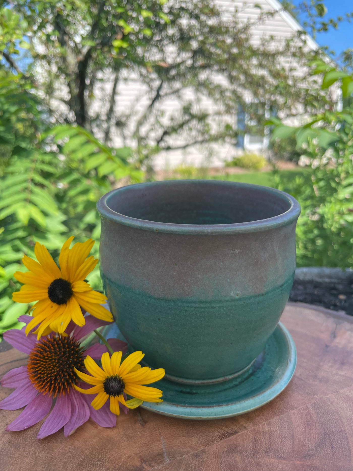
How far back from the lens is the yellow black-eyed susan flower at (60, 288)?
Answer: 32.2 centimeters.
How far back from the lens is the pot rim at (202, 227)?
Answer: 27.6 centimeters.
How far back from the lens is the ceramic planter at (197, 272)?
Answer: 28.7 centimeters.
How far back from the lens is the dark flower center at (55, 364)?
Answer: 32.3 centimeters.
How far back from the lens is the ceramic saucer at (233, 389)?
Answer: 33.2 centimeters.
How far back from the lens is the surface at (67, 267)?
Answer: 32.9 centimeters.
